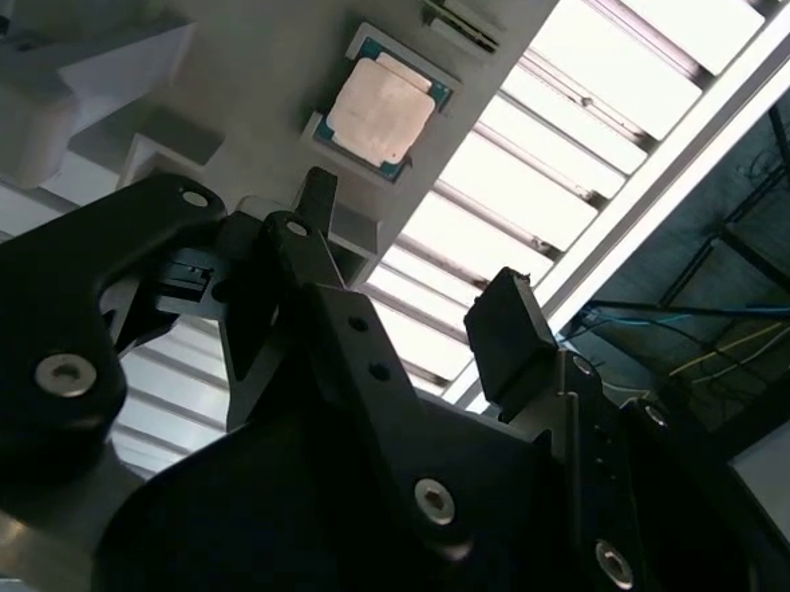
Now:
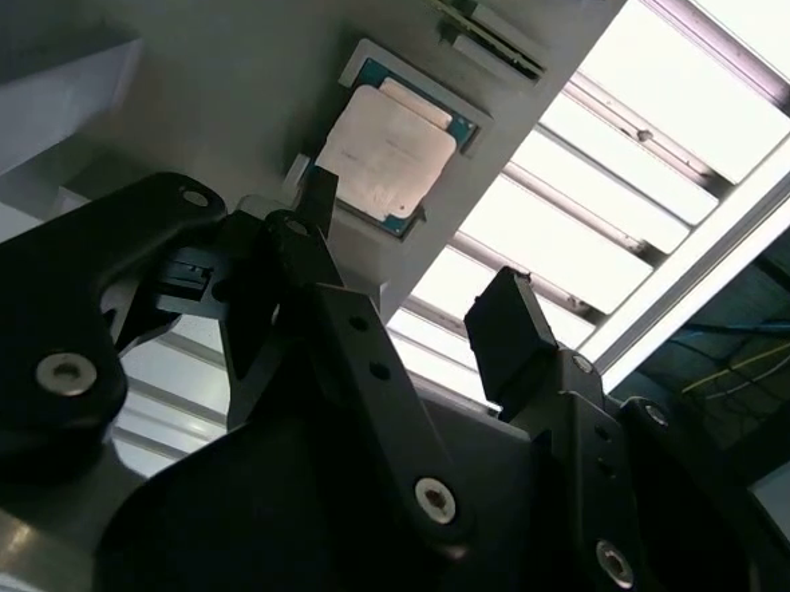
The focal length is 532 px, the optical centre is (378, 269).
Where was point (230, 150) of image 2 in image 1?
[259, 111]
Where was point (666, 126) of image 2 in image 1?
[604, 94]
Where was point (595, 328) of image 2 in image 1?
[553, 264]
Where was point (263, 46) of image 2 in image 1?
[286, 28]
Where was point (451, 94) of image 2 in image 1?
[431, 65]
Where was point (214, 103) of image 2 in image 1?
[248, 73]
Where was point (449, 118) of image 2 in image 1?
[429, 84]
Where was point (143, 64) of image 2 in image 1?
[194, 42]
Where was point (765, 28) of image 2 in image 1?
[674, 16]
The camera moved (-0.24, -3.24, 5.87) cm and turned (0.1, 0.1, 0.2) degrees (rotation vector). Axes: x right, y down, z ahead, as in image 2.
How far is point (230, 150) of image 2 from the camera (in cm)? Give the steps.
Same point in image 1: (259, 111)
Lens distortion: small
Without the rotation = (259, 111) rotated by (-0.1, -0.1, -0.2) degrees = (258, 112)
Parallax in y = 112 - 150 = -38 px
Pixels from centre = 112 - 269 = -157 px
Depth = (focal length × move down - pixels from centre × move ahead) / parallax = (532 × (-3.24) - (-157) × 5.87) / (-38) = (-1723.68 - (-921.59)) / (-38) = -802.09 / (-38) = 21.1 cm
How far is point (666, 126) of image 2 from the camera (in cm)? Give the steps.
Same point in image 1: (604, 94)
Lens distortion: small
Without the rotation = (604, 94) rotated by (-0.1, -0.1, -0.2) degrees = (602, 94)
Parallax in x = 602 - 666 = -64 px
Pixels from centre = 602 - 378 = 224 px
Depth = (focal length × move right - pixels from centre × move ahead) / parallax = (532 × (-0.24) - 224 × 5.87) / (-64) = (-127.68 - 1314.88) / (-64) = -1442.56 / (-64) = 22.5 cm
